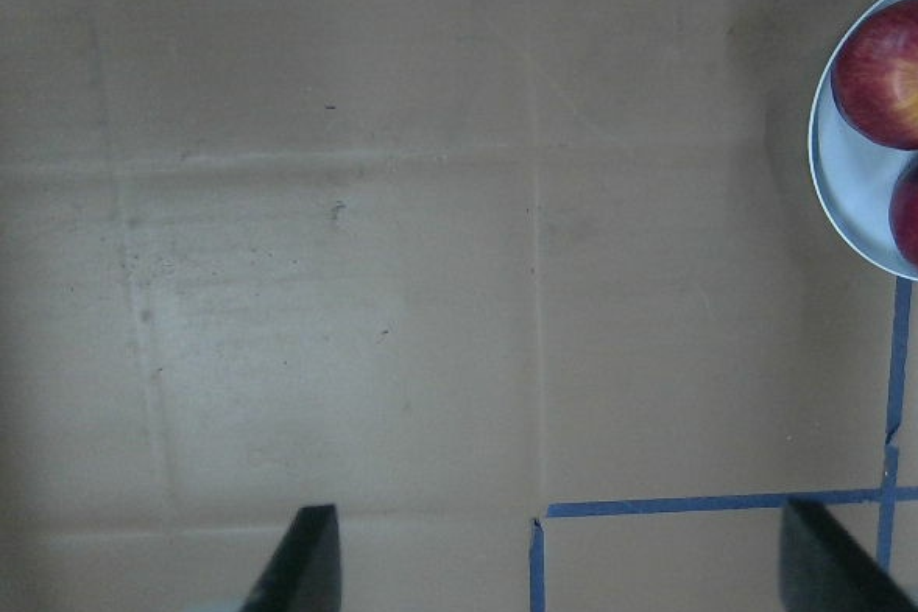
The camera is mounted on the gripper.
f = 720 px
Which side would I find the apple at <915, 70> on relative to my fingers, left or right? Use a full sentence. With the gripper as reference, the apple at <915, 70> sits to the right.
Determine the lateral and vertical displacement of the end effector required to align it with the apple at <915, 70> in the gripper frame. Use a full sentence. To line the gripper up with the apple at <915, 70> in its own frame, it should move 19.4 centimeters to the right and 13.2 centimeters up.
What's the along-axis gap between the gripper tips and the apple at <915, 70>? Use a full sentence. The approach depth from the fingertips to the apple at <915, 70> is about 21.9 centimeters.
